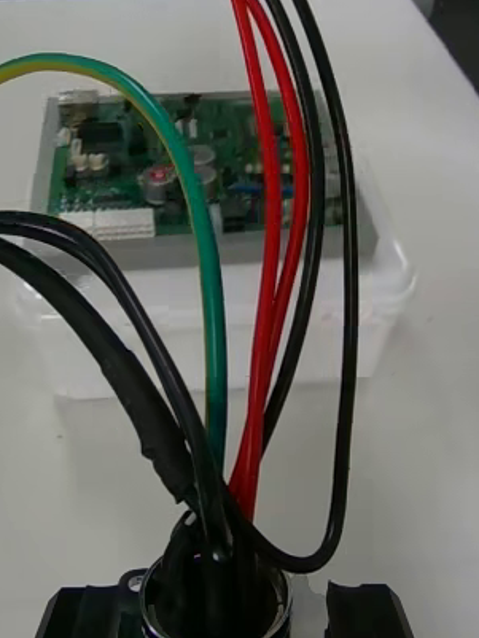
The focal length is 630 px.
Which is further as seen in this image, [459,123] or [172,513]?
[459,123]

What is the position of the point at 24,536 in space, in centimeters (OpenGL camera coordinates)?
(-13.0, -13.3, -37.6)

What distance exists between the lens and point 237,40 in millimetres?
816

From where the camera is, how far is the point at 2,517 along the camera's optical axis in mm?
383

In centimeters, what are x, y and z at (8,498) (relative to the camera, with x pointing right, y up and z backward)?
(-14.6, -11.4, -39.2)

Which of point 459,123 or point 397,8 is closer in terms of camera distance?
point 459,123

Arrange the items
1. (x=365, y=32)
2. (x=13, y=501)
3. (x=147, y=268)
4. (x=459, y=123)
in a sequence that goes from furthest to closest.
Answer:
(x=365, y=32)
(x=459, y=123)
(x=13, y=501)
(x=147, y=268)

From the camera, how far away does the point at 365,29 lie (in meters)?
0.882

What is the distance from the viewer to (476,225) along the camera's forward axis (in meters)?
0.596

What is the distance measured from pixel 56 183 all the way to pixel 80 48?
0.492 metres

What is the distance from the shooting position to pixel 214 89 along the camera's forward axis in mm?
733

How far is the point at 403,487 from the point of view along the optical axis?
16.13 inches

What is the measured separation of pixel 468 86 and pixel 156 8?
1.430ft

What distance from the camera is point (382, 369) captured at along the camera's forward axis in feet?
1.561

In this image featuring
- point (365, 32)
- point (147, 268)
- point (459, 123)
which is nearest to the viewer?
point (147, 268)

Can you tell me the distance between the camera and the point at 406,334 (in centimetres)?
50.0

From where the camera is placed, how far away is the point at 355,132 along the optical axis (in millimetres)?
698

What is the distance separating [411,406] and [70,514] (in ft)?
0.809

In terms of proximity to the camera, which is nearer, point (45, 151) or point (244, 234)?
point (244, 234)

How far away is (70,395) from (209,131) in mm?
203

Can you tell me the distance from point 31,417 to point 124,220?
0.173m

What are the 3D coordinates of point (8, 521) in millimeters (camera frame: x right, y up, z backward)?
(-142, -125, -383)

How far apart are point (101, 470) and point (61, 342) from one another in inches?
3.55
